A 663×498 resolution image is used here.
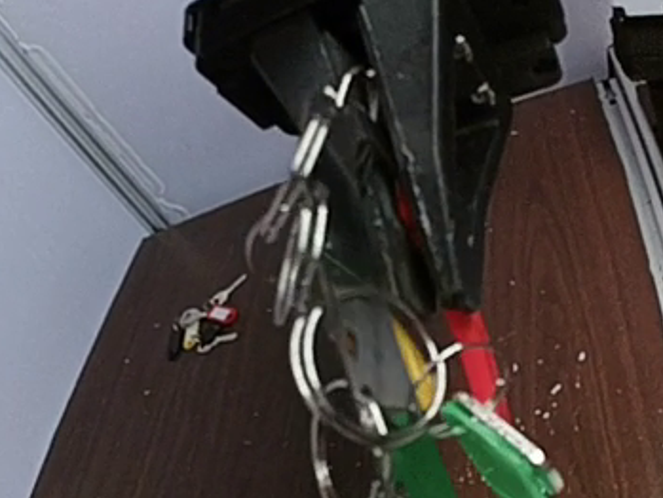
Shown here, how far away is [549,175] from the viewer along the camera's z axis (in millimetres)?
614

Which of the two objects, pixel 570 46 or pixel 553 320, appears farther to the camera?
pixel 570 46

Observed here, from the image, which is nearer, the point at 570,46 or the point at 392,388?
the point at 392,388

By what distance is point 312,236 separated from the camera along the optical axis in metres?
0.094

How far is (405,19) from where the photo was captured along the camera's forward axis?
0.446 ft

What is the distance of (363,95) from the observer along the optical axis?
0.135 metres

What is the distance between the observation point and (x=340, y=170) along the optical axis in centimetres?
10.8

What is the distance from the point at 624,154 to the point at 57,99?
2.543ft

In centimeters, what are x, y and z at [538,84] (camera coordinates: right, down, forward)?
(6.1, -5.0, 18.1)

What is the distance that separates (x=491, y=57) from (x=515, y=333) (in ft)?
1.190

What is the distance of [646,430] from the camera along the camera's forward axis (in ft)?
1.239

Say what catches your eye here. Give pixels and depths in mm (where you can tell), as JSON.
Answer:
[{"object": "keyring", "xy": [358, 377]}, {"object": "keys", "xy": [500, 468], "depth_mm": 97}]

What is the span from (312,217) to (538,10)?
110mm

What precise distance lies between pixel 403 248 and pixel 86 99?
0.885 meters

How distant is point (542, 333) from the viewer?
48.1 centimetres

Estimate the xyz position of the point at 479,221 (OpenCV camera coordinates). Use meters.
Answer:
(0.036, -0.007, 0.153)

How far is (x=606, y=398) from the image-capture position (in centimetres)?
41.1

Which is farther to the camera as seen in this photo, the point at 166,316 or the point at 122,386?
the point at 166,316
